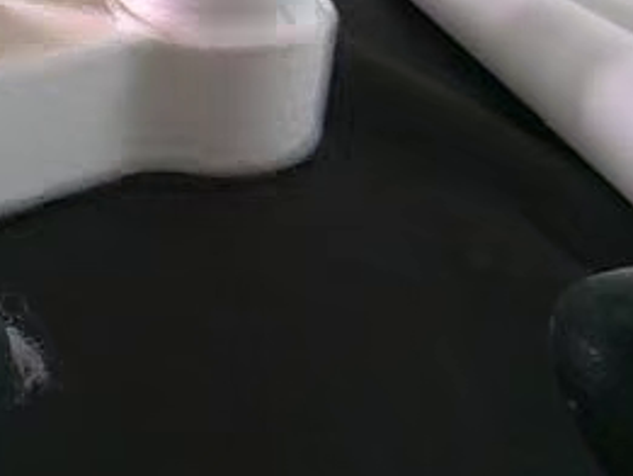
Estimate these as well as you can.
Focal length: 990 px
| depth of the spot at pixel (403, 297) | 23.0 cm |
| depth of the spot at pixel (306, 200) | 26.5 cm |
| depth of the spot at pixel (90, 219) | 24.5 cm |
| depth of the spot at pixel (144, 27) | 24.4 cm |
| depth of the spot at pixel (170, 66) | 24.7 cm |
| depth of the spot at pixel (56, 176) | 24.2 cm |
